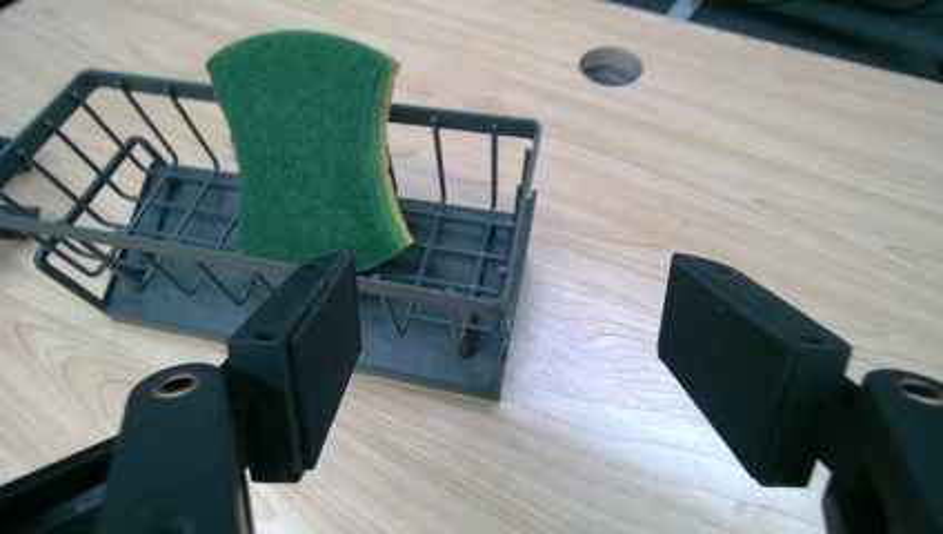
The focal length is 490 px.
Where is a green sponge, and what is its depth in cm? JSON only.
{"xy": [303, 83], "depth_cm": 19.2}
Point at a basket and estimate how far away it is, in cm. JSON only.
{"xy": [118, 163], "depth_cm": 26.4}
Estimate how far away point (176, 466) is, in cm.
5.2
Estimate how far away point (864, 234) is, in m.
0.30
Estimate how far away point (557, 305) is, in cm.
27.6
